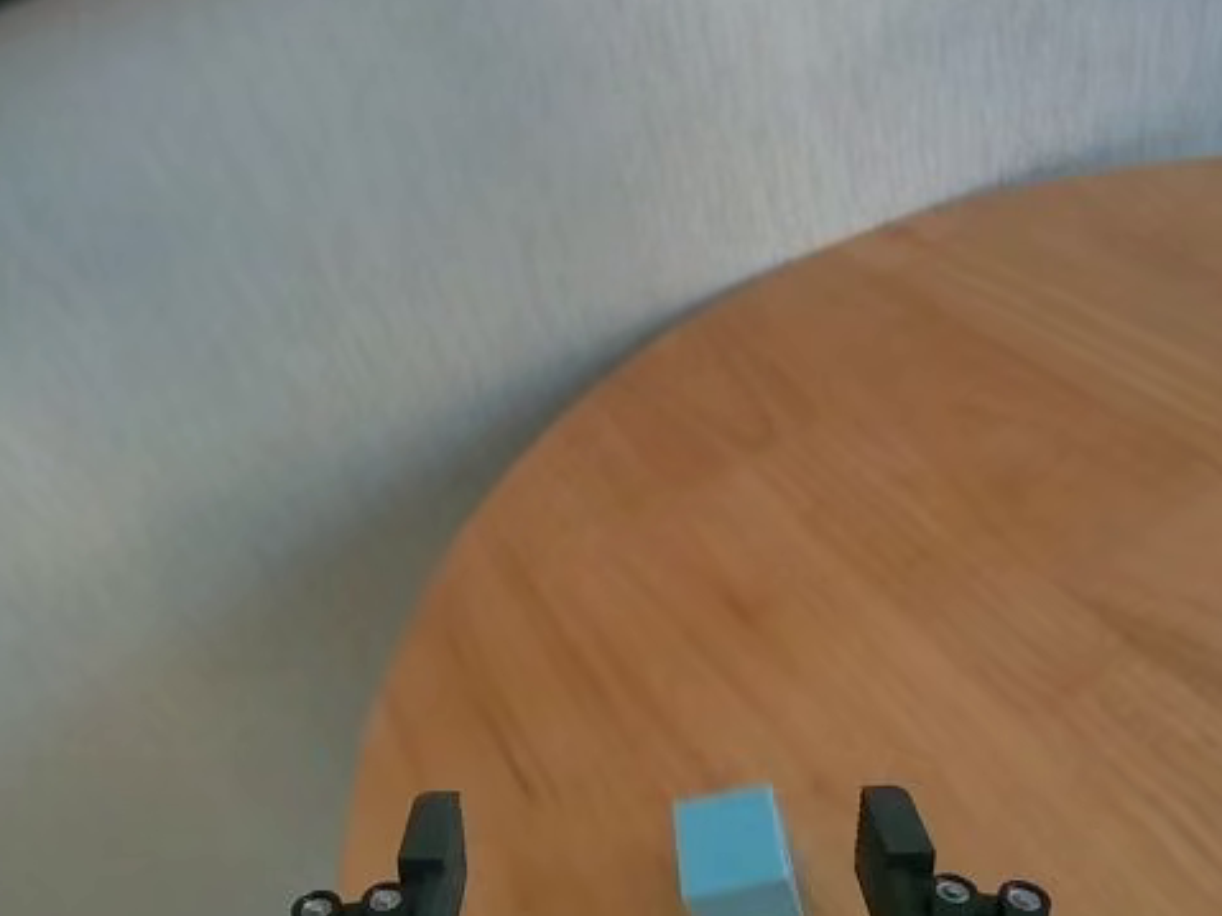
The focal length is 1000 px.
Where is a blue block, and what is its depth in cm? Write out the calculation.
Position in the image: (738, 881)
Edges: (680, 875), (790, 853)
Size in the image = sqrt((790 - 680)^2 + (875 - 853)^2) = 112 px
True size ≈ 3.1 cm
Distance = focal length * true size / size in the image = 1000 * 3.1 / 112 = 27.7 cm
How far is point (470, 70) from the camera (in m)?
0.428
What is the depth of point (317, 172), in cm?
44.5
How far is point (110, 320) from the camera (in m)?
0.471
